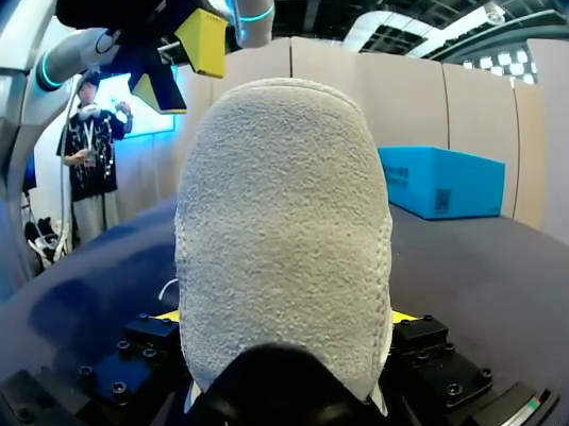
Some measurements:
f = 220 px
<question>Guess how far the point at (127, 255) is from the lens. Answer in cm.</question>
<answer>24.9</answer>
<question>Give the 3D distance separating the point at (384, 72) and the point at (127, 255). Answer in cm.</question>
<answer>212.0</answer>
<question>Which is closer to the camera if you compare the point at (236, 289) and the point at (211, 86)?</question>
<answer>point at (236, 289)</answer>
<question>So how far away from us is the point at (189, 342) in this picture? Answer in cm.</question>
<answer>6.0</answer>
